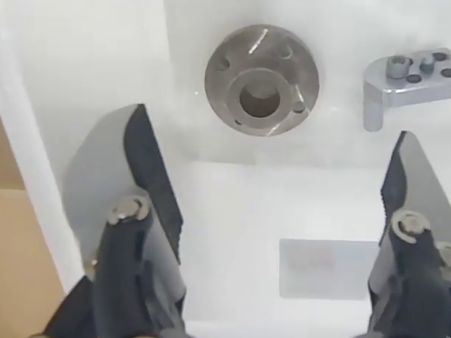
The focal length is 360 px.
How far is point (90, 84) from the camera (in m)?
0.178
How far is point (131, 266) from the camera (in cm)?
7.9
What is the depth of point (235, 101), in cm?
16.7
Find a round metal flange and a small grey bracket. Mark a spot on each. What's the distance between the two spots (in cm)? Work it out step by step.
Round metal flange: at (261, 77), depth ≈ 16.3 cm
Small grey bracket: at (427, 75), depth ≈ 15.1 cm
Difference across the image ≈ 7.1 cm
Depth difference = 16.3 - 15.1 = 1.2 cm
Total distance = √(difference across the image² + depth difference²) = √(7.1² + 1.2²) = 7.2 cm
